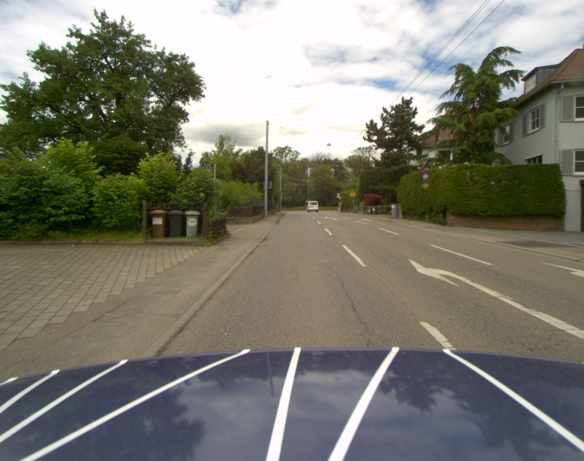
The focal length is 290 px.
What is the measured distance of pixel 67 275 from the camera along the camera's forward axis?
6117mm

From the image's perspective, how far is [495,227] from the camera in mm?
16242

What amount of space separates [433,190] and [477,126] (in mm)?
5812

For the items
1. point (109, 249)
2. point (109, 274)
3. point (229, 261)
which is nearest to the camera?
point (109, 274)

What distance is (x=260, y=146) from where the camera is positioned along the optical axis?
30.5 m

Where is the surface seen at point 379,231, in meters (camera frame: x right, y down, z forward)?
(4.40, 0.00, 14.46)

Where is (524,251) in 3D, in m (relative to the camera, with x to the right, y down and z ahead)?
(7.45, 0.63, 9.22)

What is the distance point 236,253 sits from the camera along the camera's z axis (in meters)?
9.30

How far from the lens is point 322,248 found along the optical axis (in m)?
9.68

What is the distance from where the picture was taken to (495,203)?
15.6 meters

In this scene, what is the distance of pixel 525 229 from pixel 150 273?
731 inches

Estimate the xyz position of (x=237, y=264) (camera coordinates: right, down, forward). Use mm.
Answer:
(-1447, 860, 7826)

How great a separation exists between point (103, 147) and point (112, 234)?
6573 mm

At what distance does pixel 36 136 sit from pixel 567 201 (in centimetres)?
2743

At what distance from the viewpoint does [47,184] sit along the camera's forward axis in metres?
7.86

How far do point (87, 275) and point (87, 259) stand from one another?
1.67 meters

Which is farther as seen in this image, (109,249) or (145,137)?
(145,137)

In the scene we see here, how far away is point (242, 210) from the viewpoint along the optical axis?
18174 mm

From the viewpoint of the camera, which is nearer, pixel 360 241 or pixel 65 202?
pixel 65 202

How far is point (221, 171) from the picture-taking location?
27.6 m

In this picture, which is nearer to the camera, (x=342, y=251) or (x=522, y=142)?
(x=342, y=251)

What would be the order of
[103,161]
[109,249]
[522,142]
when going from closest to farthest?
[109,249] → [103,161] → [522,142]

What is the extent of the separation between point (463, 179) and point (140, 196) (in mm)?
16321
